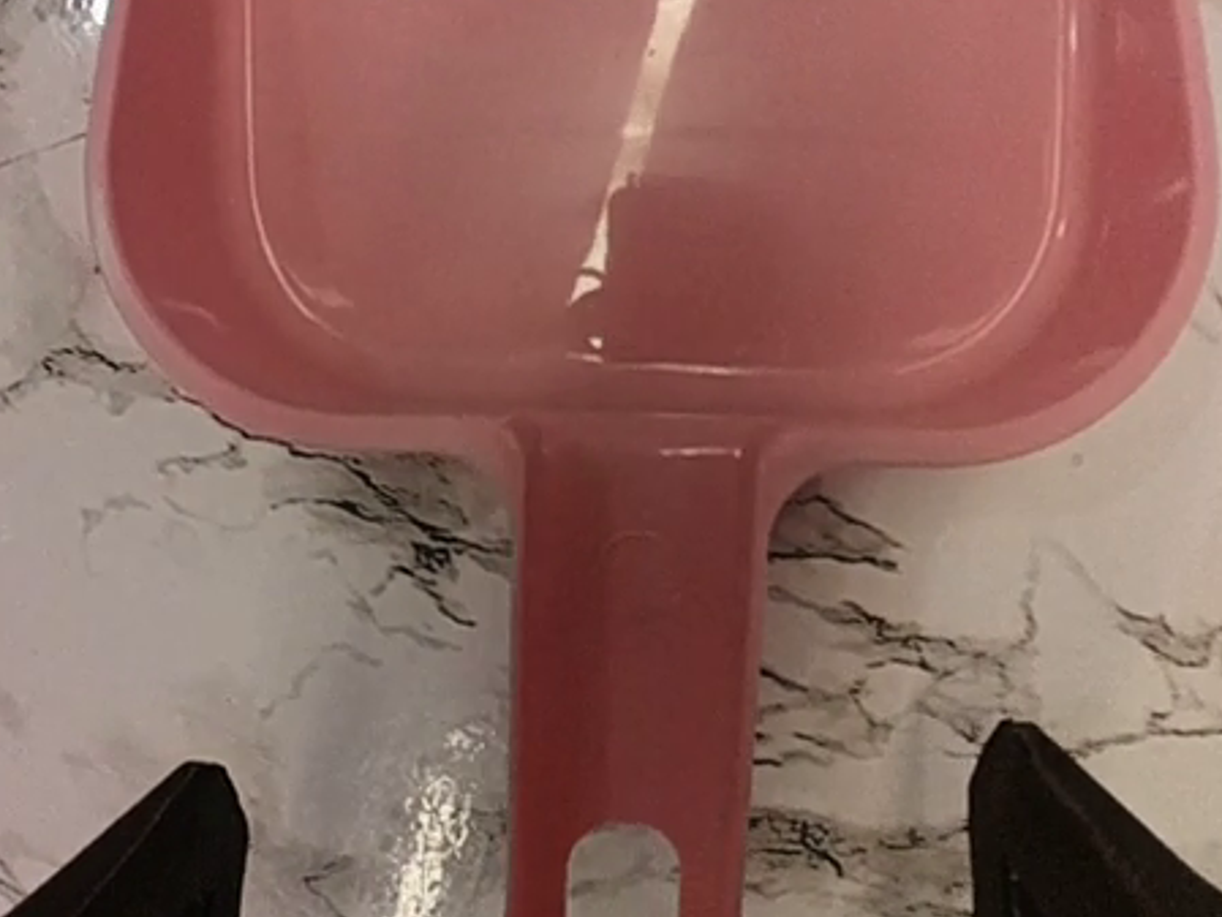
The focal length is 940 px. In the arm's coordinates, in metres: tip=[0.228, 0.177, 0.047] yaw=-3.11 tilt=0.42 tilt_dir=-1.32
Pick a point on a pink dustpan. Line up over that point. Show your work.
Pink dustpan: at (662, 107)
Going straight down, the gripper lands at: (582, 813)
Error right in the image ≈ 0.009 m
Error up in the image ≈ 0.083 m
Image right, in the arm's axes = (cos(yaw), sin(yaw)) = (cos(-3.11), sin(-3.11)) = (-1.000, -0.032)
Image up, in the arm's axes = (-sin(yaw), cos(yaw)) = (0.032, -1.000)
Move = error right × image right + error up × image up = 0.009 × (-1.000, -0.032) + 0.083 × (0.032, -1.000) = (-0.006, -0.083) m
Goal = tip + move = (0.228, 0.177) + (-0.006, -0.083) = (0.222, 0.094) m
Length of the move = √((-0.006)² + (-0.083)²) = 0.083 m
Lined up before the move (within 0.02 m)? 0.083 ≥ 0.02, so no
